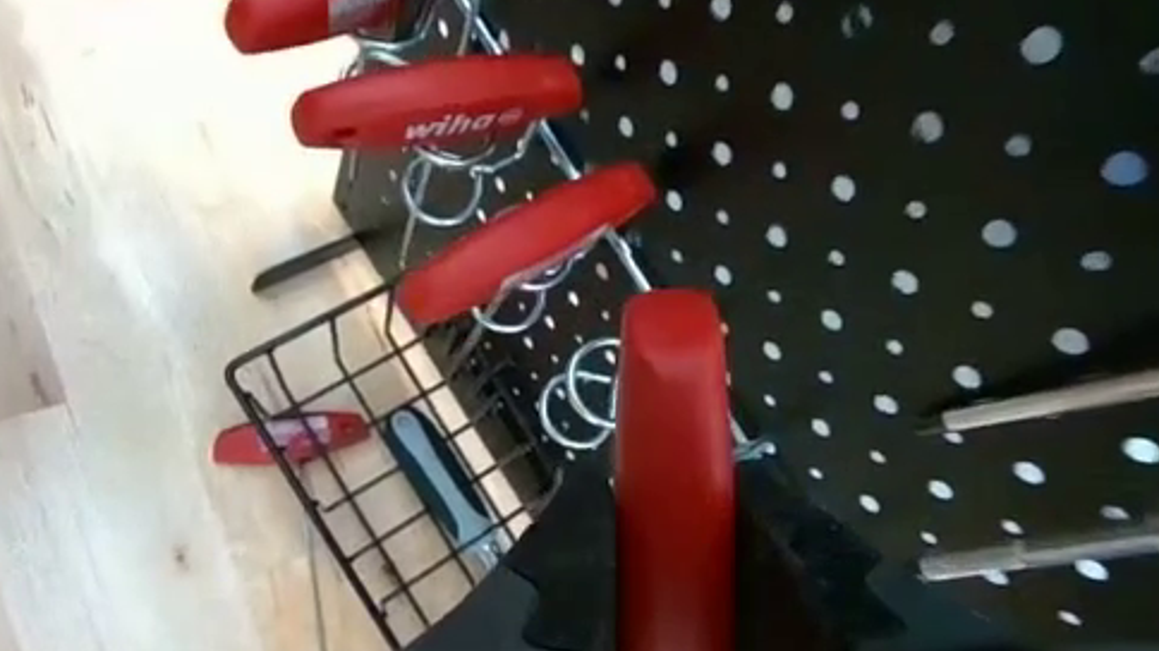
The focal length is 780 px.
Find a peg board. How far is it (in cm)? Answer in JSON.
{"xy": [951, 132], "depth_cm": 15.0}
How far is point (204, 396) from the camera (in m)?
0.401
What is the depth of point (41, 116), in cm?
41.0
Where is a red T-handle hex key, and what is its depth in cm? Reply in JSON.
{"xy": [472, 96], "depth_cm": 19.4}
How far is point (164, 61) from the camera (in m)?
0.443
